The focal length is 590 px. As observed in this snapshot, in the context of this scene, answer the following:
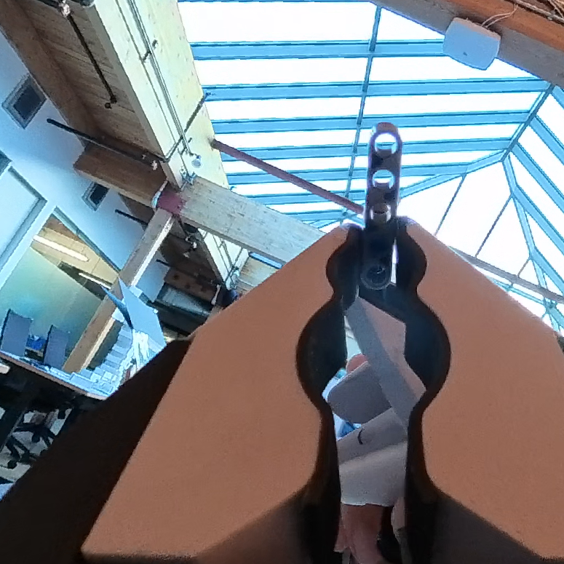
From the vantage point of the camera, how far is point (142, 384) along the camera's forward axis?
9.2 cm

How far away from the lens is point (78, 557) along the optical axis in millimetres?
70

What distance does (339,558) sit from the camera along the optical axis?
0.236m

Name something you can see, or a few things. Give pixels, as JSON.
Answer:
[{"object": "beam", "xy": [381, 178]}]

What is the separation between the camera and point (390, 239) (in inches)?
5.16

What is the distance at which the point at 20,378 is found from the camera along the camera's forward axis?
4732mm

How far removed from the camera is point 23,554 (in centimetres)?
7.1

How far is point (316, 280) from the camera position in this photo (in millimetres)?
110
